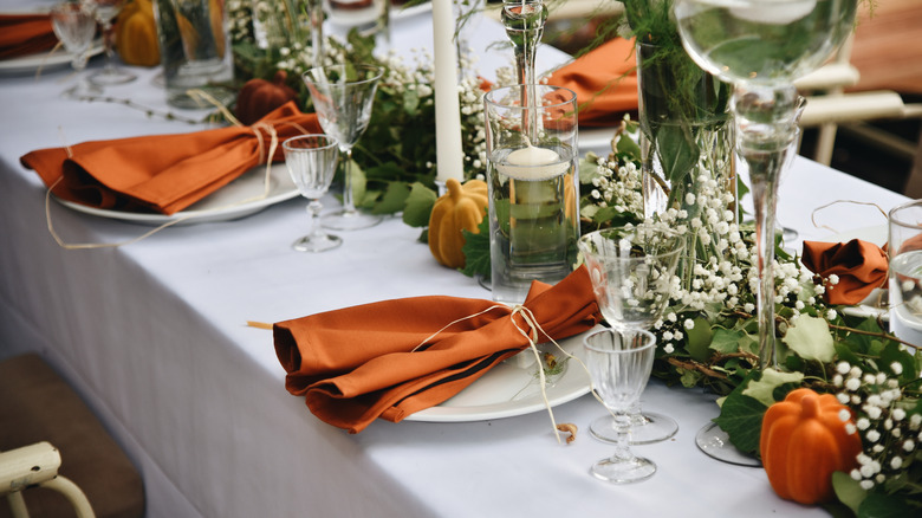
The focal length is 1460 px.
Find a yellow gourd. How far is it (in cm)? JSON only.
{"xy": [806, 446], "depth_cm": 102.7}
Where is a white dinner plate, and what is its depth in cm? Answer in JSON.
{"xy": [216, 201], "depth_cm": 161.1}
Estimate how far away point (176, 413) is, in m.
1.48
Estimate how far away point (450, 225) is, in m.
1.45
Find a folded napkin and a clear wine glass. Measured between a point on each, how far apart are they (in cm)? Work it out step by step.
Folded napkin: at (396, 357), depth ~ 118.3 cm
Clear wine glass: at (632, 303), depth ~ 111.0 cm
Offset across the image ~ 18.9 cm
Depth offset = 118.3 - 111.0 = 7.3 cm
Distance = sqrt(offset across the image**2 + depth offset**2) = sqrt(18.9**2 + 7.3**2) = 20.3 cm
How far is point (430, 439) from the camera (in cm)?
115.6
